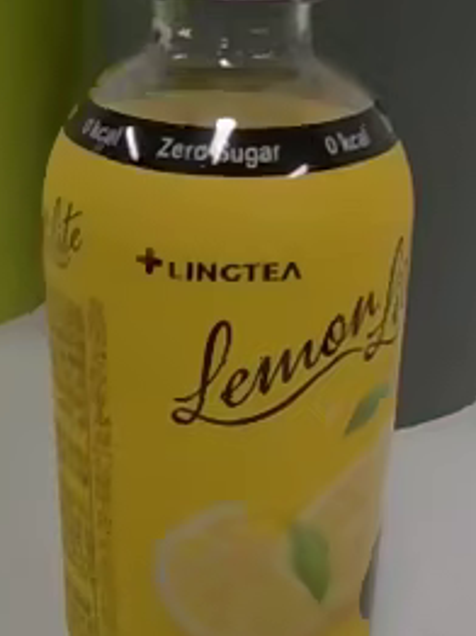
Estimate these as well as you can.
Point x=15, y=234 or point x=98, y=353, which one's closer?
point x=98, y=353
How much more remote from the camera is point x=414, y=382 than point x=411, y=76?
6.8 centimetres
Quick one: depth of point x=13, y=71?
38.3 centimetres
Estimate depth: point x=61, y=202.
14.7 centimetres
Quick check: how far is point x=299, y=25 from point x=15, y=234?
29.9 centimetres
Point x=61, y=202 is how far from point x=411, y=76?
17.4 centimetres
is the camera less than 7.7 centimetres away from point x=299, y=25
no
Estimate the real-world distance between point x=13, y=71 and point x=414, y=382.
20.2 centimetres
